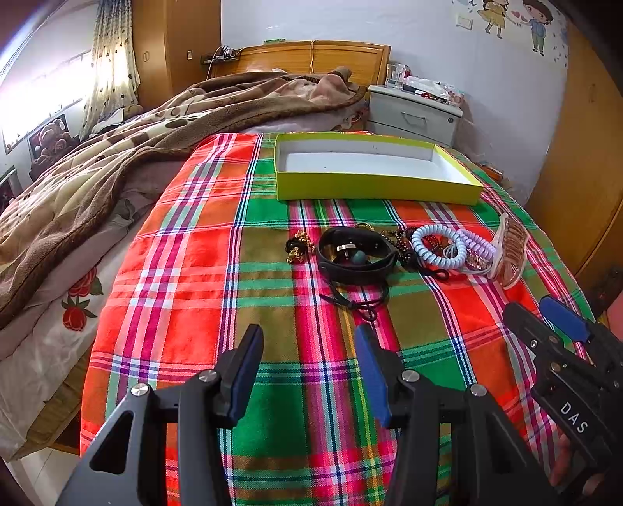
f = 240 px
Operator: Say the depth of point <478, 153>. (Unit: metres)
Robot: 0.917
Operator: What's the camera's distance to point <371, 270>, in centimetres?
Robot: 17.2
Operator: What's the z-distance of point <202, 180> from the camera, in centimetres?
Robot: 28.4
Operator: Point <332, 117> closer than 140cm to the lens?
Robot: Yep.
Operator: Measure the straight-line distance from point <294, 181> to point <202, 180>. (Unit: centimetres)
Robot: 14.0
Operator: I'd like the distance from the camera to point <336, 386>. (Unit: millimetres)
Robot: 128
